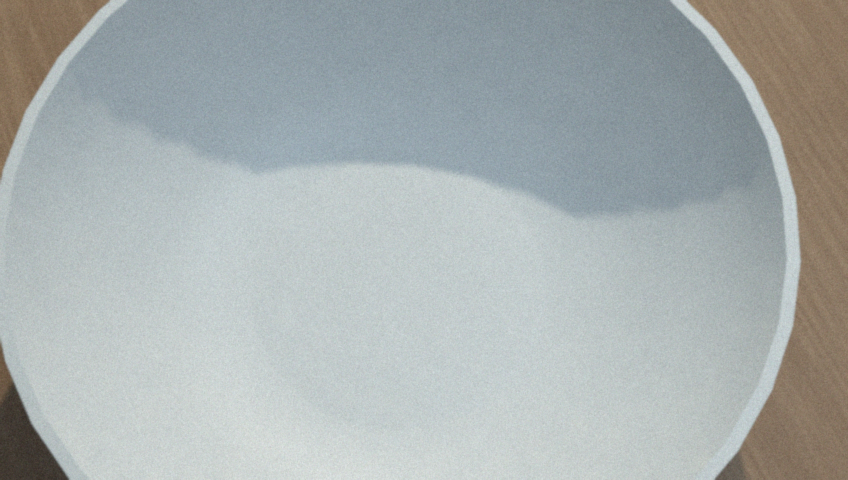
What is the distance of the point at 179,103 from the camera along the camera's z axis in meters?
0.369

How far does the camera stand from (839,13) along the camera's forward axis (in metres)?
0.403

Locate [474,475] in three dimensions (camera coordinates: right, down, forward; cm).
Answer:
(1.2, 5.6, 34.1)

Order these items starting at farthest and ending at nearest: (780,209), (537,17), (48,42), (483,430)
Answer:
(48,42), (537,17), (483,430), (780,209)

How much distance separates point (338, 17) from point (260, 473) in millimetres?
122

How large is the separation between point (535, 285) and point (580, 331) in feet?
0.055

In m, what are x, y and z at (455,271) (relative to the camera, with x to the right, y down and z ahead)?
(0.008, 0.008, 0.366)

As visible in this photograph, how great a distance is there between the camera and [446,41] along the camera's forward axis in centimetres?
38.1

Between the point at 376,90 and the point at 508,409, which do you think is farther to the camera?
the point at 376,90

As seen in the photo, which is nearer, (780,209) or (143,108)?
(780,209)

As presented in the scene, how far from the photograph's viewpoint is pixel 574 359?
1.165ft

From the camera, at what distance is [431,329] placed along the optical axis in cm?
36.0

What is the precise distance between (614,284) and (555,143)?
4.2 cm

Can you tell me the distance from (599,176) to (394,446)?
0.288 feet

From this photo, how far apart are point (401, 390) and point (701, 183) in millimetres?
90

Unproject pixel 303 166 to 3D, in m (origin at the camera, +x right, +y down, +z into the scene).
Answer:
(-0.032, -0.019, 0.379)

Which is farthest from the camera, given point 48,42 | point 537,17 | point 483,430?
point 48,42

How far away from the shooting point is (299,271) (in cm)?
36.7

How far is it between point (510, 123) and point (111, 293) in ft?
0.370

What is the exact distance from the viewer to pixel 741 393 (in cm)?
31.3

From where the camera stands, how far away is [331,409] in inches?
13.82

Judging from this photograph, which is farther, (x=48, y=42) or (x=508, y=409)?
(x=48, y=42)

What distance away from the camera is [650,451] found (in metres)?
0.325
